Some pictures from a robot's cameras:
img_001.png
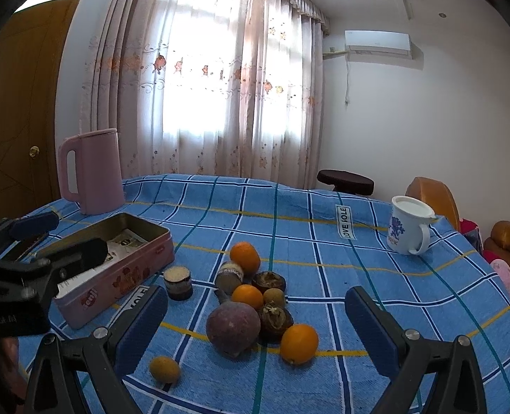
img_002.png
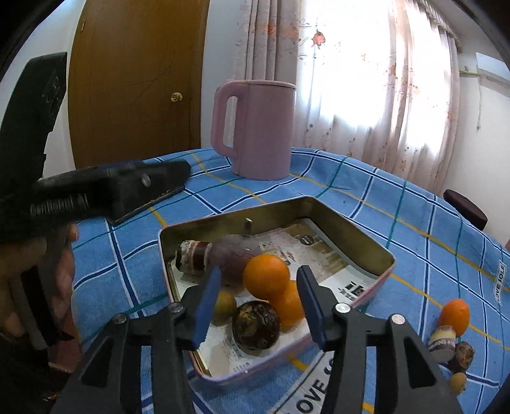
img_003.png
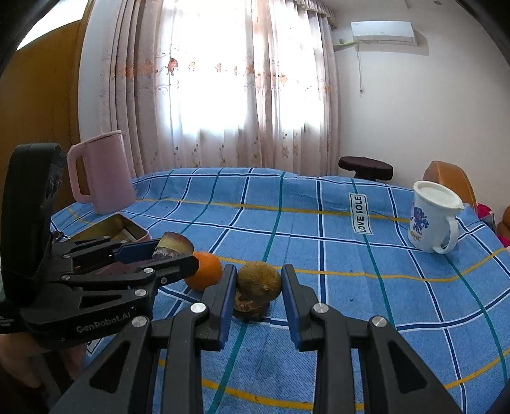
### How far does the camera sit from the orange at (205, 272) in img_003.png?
The range from the camera to the orange at (205, 272) in img_003.png is 19.2 centimeters.

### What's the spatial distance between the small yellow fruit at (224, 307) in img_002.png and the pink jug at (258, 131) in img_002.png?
A straight line from the small yellow fruit at (224, 307) in img_002.png to the pink jug at (258, 131) in img_002.png would be 33.2 centimeters long.

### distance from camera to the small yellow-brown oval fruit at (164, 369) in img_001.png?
The estimated depth of the small yellow-brown oval fruit at (164, 369) in img_001.png from the camera is 12.4 centimeters.

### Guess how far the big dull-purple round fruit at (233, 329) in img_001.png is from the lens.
The big dull-purple round fruit at (233, 329) in img_001.png has a depth from the camera of 15.2 centimeters.

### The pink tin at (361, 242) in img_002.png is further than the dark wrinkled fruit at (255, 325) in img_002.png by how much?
The distance from the camera to the pink tin at (361, 242) in img_002.png exceeds that to the dark wrinkled fruit at (255, 325) in img_002.png by 8.2 centimeters.

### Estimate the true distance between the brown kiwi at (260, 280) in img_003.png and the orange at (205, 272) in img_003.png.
Between the brown kiwi at (260, 280) in img_003.png and the orange at (205, 272) in img_003.png, the distance is 10.4 centimeters.

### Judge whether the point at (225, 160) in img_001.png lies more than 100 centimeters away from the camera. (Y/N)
Y

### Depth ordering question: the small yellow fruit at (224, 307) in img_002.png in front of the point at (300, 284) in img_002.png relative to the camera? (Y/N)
N

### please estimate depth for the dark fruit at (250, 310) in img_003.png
Seen from the camera, the dark fruit at (250, 310) in img_003.png lies at a depth of 16.3 centimeters.

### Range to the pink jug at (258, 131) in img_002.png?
The picture puts the pink jug at (258, 131) in img_002.png at a depth of 36.3 centimeters.

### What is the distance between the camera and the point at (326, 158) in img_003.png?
From the lens, the point at (326, 158) in img_003.png is about 213.4 centimeters away.

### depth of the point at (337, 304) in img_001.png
The distance between the lens and the point at (337, 304) in img_001.png is 22.9 centimeters.

